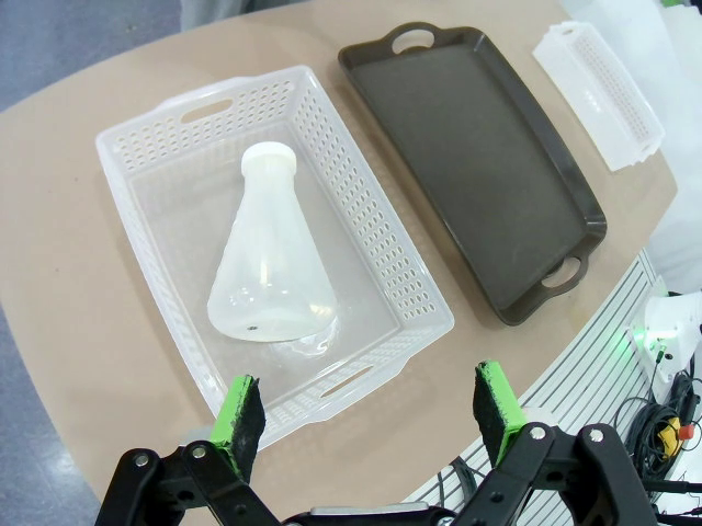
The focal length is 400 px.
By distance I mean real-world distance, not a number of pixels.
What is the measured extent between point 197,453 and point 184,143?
0.340 meters

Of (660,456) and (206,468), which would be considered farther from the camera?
(660,456)

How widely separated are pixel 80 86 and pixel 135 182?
0.159 meters

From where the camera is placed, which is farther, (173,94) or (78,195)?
(173,94)

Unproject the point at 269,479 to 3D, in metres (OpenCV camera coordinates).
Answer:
(-0.077, 0.199, 0.333)

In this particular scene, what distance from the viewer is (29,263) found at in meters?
0.300

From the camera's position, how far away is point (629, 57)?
1.102 meters

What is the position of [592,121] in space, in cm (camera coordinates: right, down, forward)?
(43.1, -26.2, 58.1)

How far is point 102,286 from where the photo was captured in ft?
1.059

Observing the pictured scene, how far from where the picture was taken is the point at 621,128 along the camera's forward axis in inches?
21.29

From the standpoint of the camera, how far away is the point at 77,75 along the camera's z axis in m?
0.351

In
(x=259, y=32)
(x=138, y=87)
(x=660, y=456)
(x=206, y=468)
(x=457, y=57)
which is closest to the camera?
(x=206, y=468)

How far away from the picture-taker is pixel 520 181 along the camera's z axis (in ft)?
1.655

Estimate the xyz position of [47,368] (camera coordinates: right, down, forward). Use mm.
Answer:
(-284, 94, 287)

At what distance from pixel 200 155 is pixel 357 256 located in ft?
0.639

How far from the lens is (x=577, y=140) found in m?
0.587

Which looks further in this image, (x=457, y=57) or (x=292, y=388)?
(x=457, y=57)

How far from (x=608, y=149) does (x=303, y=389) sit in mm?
643

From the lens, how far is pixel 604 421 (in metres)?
0.658

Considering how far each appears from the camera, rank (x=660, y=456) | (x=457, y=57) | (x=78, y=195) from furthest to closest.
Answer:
(x=660, y=456), (x=457, y=57), (x=78, y=195)

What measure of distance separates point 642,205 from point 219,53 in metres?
0.766

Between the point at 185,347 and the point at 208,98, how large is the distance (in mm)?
216

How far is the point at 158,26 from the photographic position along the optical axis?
1326mm
